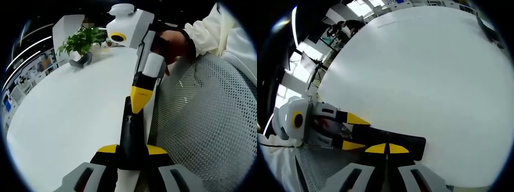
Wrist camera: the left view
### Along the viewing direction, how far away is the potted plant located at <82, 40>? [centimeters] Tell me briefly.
Somewhere near 37.2 centimeters.

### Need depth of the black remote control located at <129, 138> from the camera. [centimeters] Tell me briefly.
11.3 centimeters from the camera.

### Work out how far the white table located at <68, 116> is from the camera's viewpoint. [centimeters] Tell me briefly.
16.6 centimeters or so.

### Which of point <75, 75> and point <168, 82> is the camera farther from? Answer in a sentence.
I'd go with point <75, 75>.

